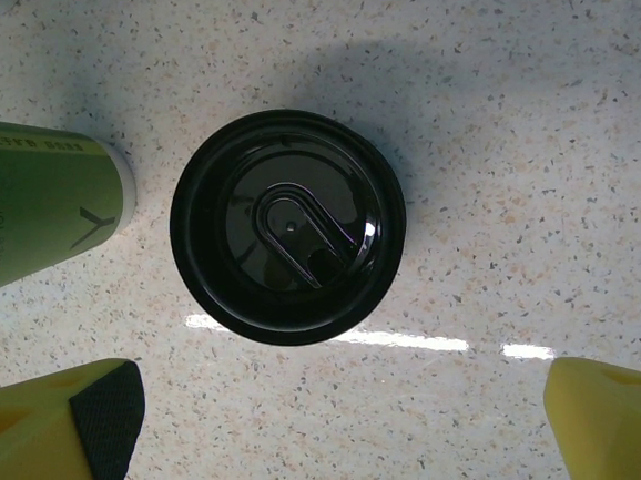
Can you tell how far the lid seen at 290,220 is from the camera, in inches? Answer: 7.1 in
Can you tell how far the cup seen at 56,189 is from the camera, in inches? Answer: 7.7 in
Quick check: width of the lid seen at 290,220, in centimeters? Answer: 8.9 cm
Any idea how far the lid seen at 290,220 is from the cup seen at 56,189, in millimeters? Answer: 110 mm
